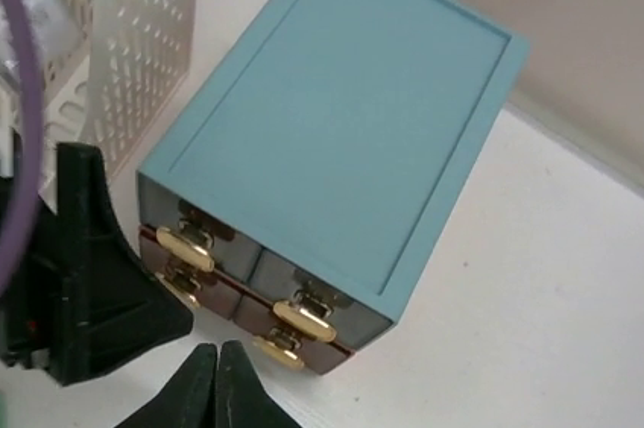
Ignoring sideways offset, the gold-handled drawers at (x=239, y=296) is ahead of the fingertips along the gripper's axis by 16.3 centimeters.
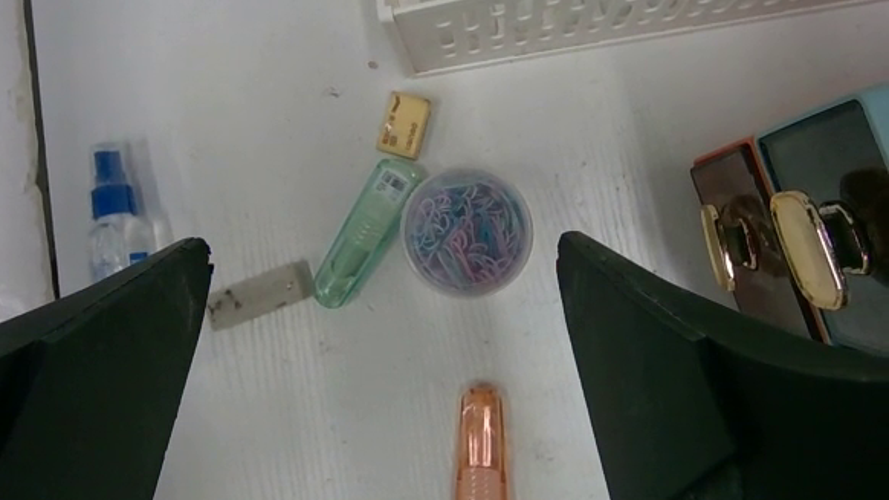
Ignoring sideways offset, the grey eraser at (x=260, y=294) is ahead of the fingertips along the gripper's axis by 7.6 centimeters.
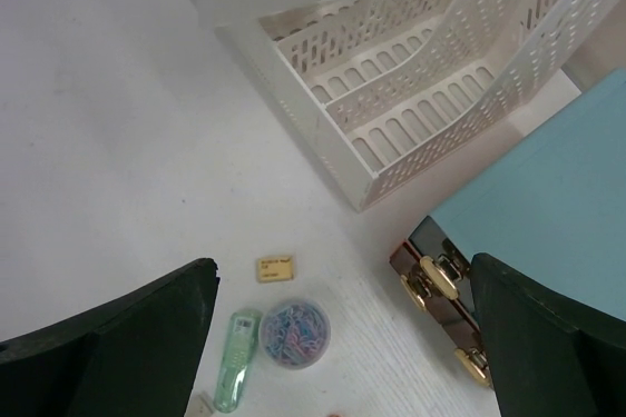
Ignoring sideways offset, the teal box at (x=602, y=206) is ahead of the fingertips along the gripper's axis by 13.1 centimeters.
